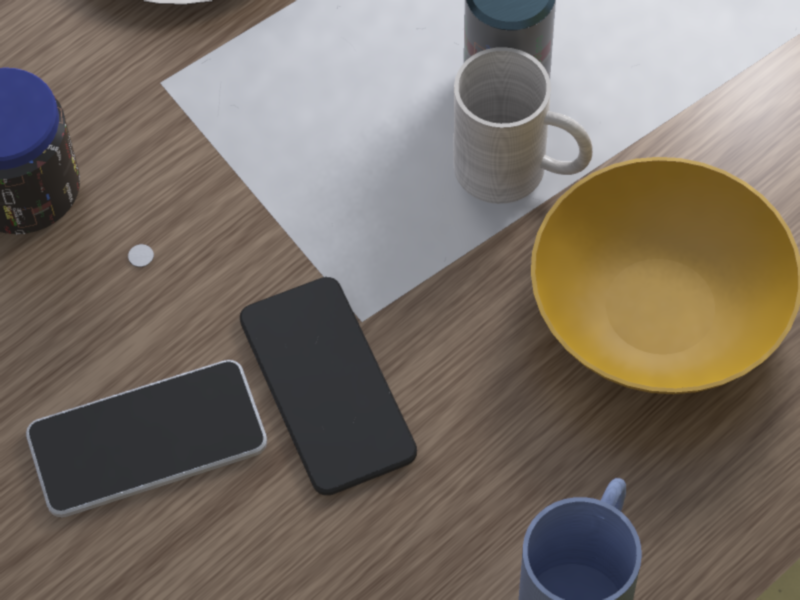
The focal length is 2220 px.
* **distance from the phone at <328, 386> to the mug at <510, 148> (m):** 0.2
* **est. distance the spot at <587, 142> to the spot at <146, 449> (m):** 0.4
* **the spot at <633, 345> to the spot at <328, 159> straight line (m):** 0.3
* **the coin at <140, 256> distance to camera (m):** 1.6
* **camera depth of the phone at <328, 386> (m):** 1.6
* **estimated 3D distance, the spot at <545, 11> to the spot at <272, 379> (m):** 0.3
